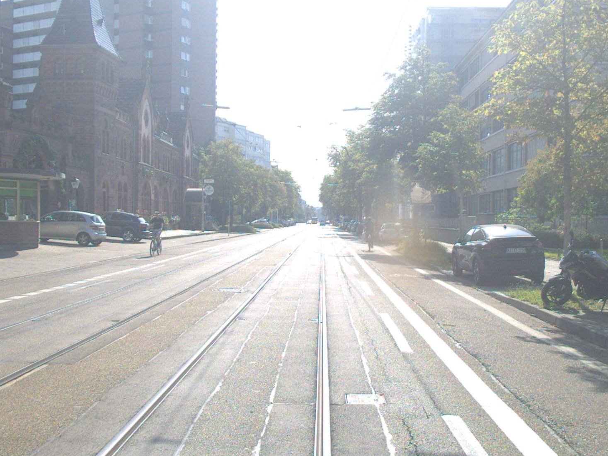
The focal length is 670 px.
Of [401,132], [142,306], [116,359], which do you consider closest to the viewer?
[116,359]

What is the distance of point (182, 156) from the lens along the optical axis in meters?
70.5

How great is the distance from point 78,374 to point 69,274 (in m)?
13.4

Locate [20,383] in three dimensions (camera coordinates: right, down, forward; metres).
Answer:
(-2.62, 1.37, 6.29)

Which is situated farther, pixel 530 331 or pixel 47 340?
pixel 530 331

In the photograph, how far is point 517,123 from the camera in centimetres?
1431

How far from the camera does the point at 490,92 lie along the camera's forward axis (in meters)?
14.9

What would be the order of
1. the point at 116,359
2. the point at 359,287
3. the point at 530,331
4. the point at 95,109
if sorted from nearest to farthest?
the point at 116,359 < the point at 530,331 < the point at 359,287 < the point at 95,109

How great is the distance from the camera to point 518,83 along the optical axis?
1382 cm

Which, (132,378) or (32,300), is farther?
(32,300)

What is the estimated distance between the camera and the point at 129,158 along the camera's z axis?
2049 inches

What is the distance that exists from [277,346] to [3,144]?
102 feet

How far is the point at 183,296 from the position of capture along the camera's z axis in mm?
13504

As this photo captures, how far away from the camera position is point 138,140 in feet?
175

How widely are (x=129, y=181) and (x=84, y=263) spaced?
2904 cm

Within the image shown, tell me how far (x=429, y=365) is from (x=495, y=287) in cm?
1025

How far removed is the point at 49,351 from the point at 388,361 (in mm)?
3861

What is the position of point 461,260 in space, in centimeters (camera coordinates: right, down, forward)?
(471, 94, 1984)

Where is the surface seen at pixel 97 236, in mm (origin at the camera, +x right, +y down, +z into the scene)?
(-10448, 381, 34192)

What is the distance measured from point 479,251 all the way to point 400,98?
18.5m

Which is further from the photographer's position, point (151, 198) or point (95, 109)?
point (151, 198)

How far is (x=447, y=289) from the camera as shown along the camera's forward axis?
51.2 feet

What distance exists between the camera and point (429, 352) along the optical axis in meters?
7.96
